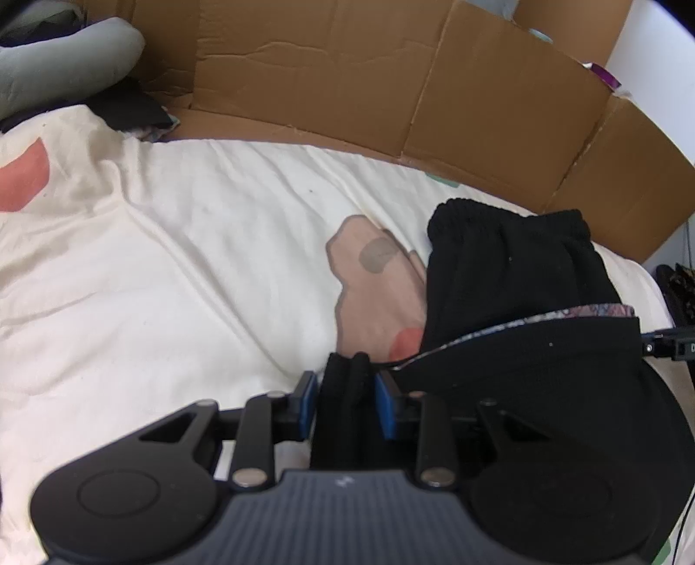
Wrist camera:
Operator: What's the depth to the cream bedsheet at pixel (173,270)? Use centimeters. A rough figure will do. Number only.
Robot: 17
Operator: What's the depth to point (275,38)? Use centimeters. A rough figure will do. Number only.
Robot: 27
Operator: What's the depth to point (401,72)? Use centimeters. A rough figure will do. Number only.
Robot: 29
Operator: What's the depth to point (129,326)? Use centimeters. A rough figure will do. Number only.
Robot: 14
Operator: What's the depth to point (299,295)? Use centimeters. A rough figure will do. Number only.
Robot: 18
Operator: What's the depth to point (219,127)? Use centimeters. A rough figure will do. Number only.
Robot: 34
